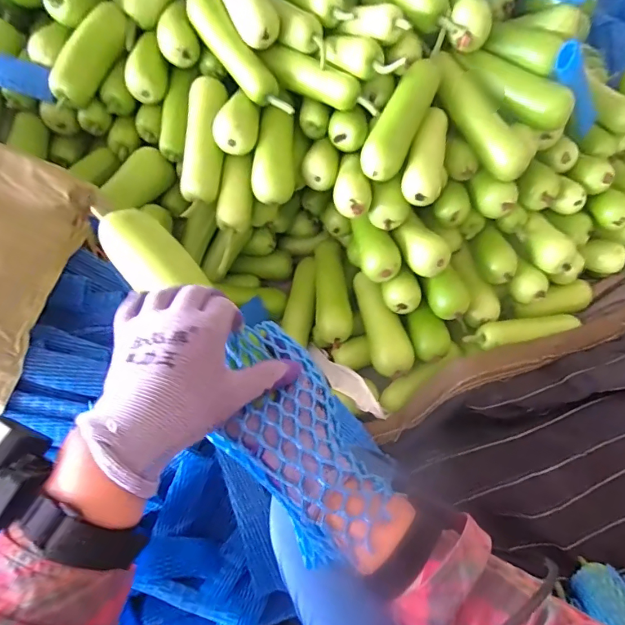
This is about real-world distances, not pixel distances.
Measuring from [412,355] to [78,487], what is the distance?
616 millimetres

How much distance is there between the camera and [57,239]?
2.293 feet

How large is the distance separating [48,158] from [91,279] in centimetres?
29.9

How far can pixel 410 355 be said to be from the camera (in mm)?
776

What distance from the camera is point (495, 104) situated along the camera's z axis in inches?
30.77

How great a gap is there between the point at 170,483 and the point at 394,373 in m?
0.417

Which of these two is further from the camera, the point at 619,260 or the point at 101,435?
the point at 619,260

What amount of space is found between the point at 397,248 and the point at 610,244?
459 millimetres

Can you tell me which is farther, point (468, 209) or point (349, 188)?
point (468, 209)

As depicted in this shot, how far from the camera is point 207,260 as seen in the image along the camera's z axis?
89.8 centimetres

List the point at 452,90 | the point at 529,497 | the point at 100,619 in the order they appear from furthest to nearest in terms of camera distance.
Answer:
the point at 452,90
the point at 529,497
the point at 100,619

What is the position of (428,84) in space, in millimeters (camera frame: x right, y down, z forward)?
(200, -385, 768)

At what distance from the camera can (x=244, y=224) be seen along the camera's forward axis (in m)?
0.800

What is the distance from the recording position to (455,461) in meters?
0.728

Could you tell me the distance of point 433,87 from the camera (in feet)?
2.524

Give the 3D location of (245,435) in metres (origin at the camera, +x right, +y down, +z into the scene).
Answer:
(-0.047, 0.090, 0.308)

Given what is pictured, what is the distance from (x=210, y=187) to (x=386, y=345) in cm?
41.9

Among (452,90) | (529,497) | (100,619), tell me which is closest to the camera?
(100,619)

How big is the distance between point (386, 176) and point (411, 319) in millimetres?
253

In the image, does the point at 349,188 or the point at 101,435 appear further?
the point at 349,188

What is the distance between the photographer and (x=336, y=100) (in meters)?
0.784

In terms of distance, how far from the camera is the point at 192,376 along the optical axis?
281 millimetres

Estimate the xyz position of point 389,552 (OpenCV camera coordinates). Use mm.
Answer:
(51, 159, 267)
